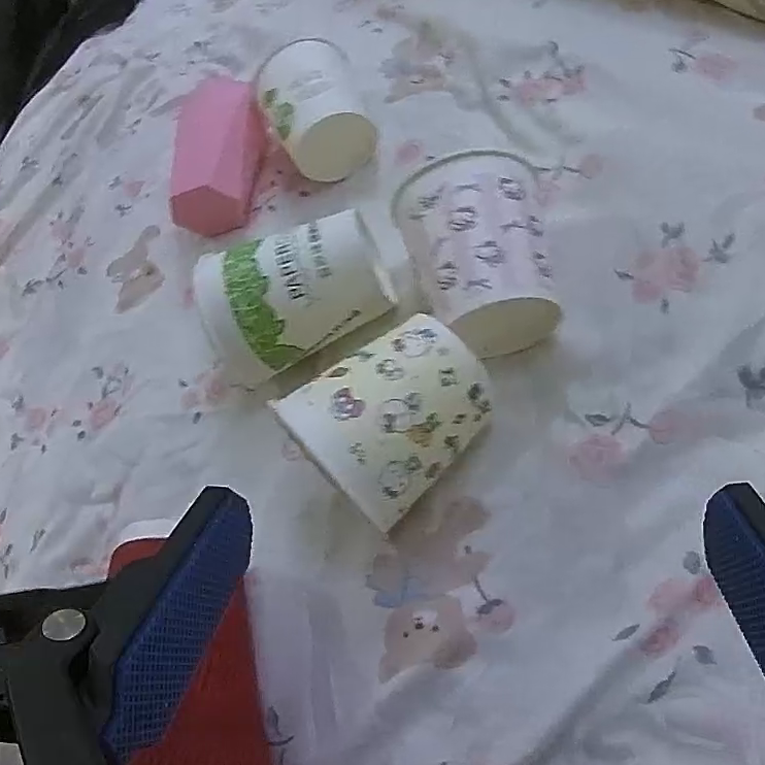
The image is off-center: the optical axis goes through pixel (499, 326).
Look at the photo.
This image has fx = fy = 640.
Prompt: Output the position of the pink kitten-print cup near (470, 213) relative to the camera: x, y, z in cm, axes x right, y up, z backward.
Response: [-0.3, 4.4, -25.6]

